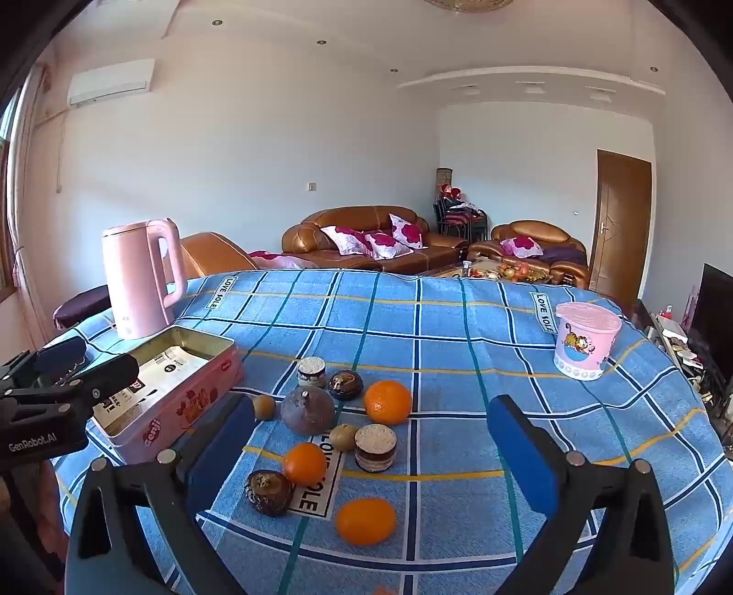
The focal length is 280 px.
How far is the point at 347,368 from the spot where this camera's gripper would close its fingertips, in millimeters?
224

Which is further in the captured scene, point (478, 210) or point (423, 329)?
point (478, 210)

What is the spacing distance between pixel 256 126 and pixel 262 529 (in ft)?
9.39

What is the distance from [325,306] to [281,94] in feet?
9.21

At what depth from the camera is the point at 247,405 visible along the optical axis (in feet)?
0.31

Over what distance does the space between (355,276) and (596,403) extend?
44.7 cm

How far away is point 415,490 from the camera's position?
18.8cm

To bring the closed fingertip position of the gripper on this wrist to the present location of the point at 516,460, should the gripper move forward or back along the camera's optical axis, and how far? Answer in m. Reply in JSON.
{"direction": "back", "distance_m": 0.054}

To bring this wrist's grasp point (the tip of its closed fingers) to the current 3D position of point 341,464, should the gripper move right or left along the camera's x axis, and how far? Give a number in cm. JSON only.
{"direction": "left", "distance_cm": 2.5}

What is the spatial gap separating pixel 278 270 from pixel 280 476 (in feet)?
1.50

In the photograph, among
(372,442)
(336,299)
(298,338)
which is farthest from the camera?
(336,299)

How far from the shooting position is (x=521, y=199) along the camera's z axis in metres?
3.44

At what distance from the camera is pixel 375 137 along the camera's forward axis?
3.07 meters

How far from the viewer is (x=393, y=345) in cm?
39.4

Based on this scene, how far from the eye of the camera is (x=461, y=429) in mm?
245

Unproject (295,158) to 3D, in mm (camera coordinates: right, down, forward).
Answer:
(-748, -1575, 2441)

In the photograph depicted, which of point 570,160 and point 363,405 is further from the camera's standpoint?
point 570,160

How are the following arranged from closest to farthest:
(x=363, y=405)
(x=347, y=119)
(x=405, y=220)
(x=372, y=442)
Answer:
1. (x=372, y=442)
2. (x=363, y=405)
3. (x=347, y=119)
4. (x=405, y=220)

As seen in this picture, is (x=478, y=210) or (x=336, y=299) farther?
(x=478, y=210)

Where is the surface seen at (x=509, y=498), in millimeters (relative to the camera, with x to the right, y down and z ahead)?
(109, 143, 165)

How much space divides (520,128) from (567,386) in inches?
175.39

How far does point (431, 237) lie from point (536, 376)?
340.6 centimetres

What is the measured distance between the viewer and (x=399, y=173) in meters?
3.54

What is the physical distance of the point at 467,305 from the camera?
452 millimetres

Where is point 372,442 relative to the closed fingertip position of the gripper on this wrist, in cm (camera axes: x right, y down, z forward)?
(0.1, 6.4, 7.7)

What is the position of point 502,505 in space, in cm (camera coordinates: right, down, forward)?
(10.2, 14.5, 16.2)

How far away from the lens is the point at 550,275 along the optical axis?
95.94 inches
